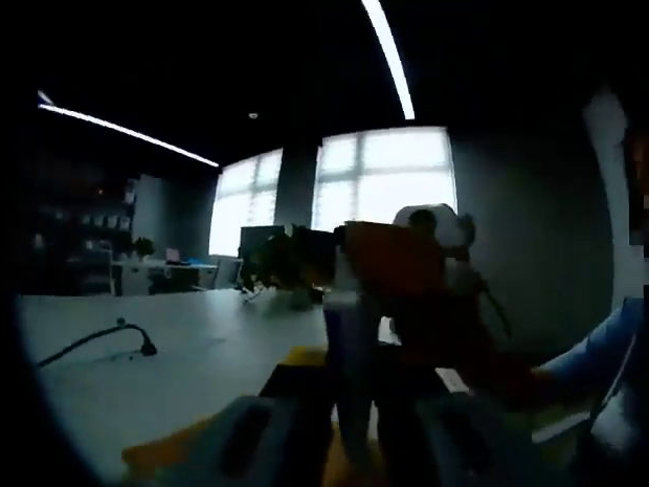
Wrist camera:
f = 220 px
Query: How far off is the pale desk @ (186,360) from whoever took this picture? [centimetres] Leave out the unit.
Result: 32.2
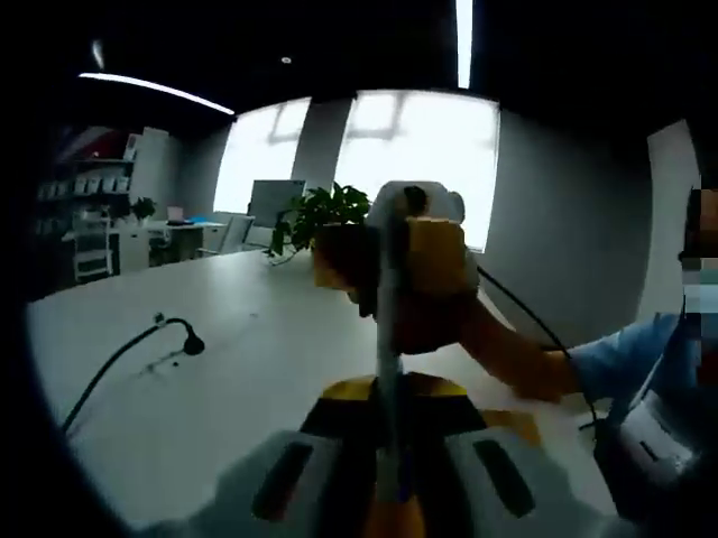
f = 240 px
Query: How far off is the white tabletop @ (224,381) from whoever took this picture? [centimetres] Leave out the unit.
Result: 23.4
